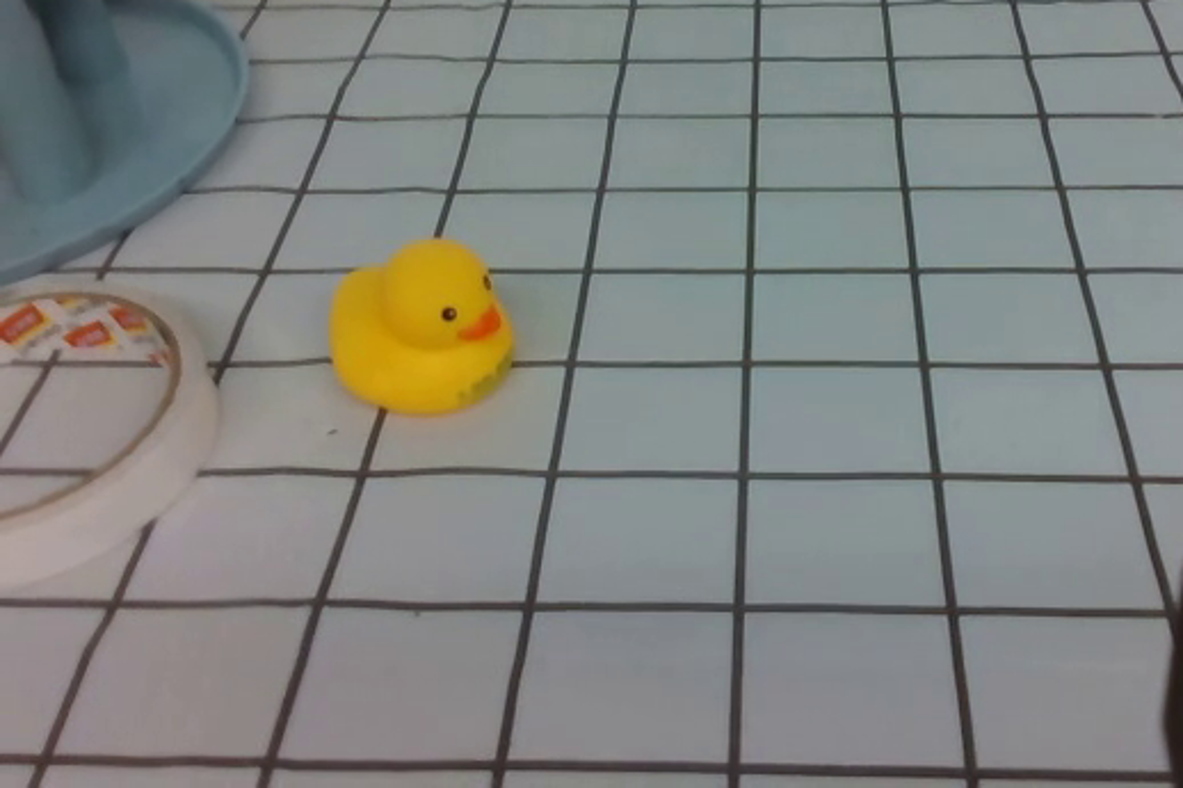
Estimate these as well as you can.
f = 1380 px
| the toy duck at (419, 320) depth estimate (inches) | 12 |
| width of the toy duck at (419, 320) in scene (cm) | 4 |
